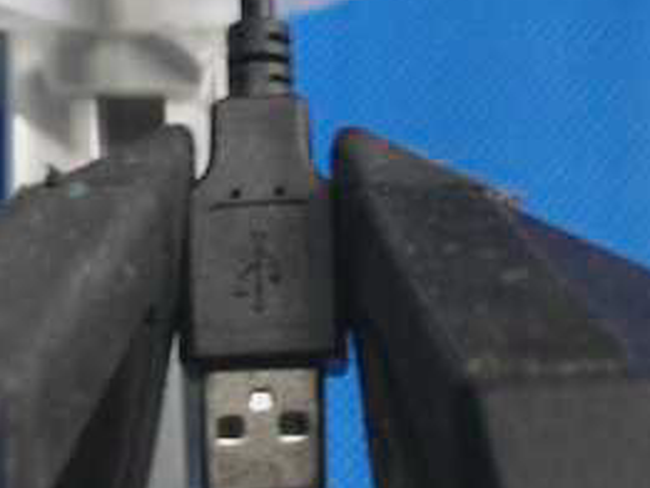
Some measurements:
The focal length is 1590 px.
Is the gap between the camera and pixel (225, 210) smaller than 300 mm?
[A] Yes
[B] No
[A] Yes
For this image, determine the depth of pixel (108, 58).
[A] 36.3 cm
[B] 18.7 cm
[B] 18.7 cm
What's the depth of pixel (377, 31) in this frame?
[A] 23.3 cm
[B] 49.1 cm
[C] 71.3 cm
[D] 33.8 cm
[A] 23.3 cm
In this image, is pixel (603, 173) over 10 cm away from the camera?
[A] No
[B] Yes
[B] Yes
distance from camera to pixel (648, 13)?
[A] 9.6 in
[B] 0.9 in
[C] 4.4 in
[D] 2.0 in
[A] 9.6 in
